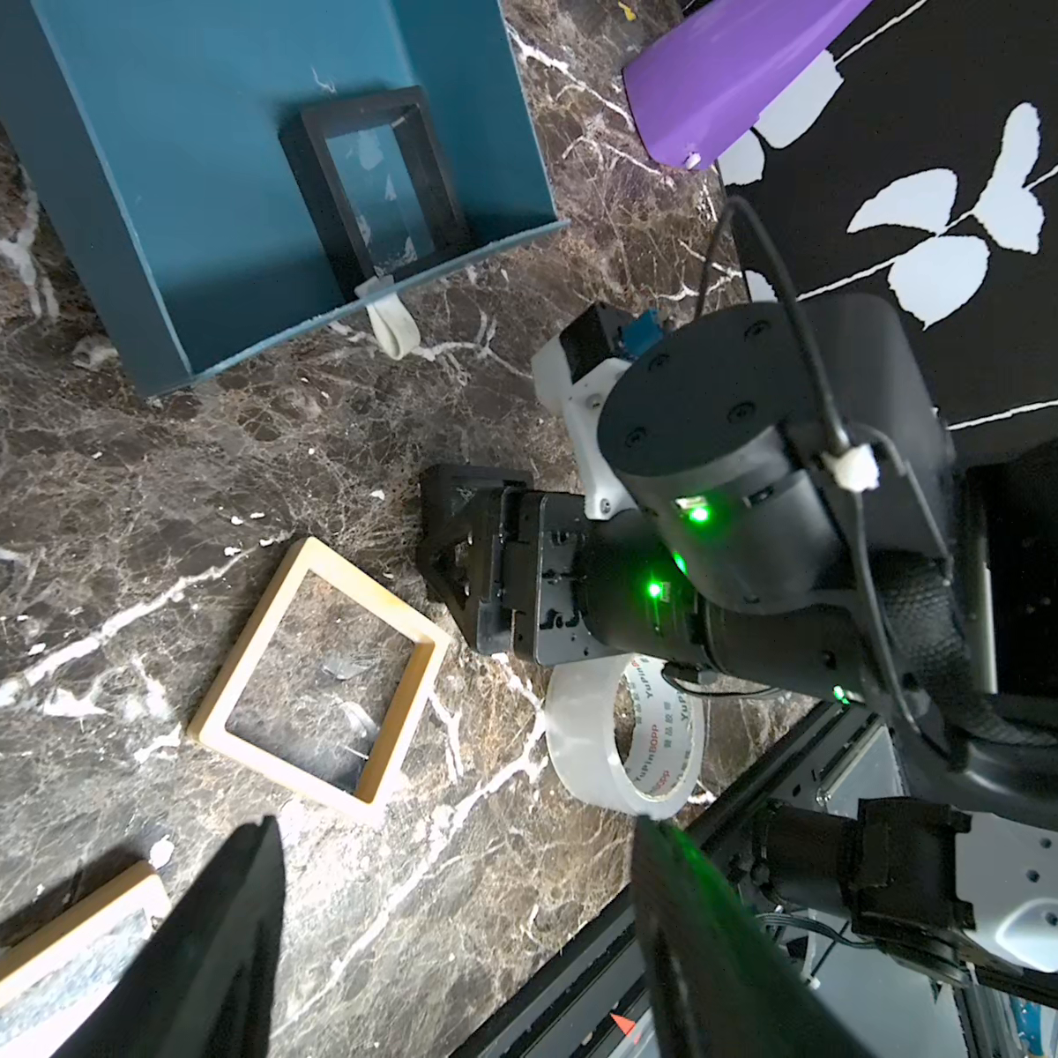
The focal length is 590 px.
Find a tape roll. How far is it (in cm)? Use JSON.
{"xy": [647, 784], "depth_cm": 36.3}
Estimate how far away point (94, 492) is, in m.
0.23
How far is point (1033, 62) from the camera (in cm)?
50.6
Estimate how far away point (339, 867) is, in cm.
26.7
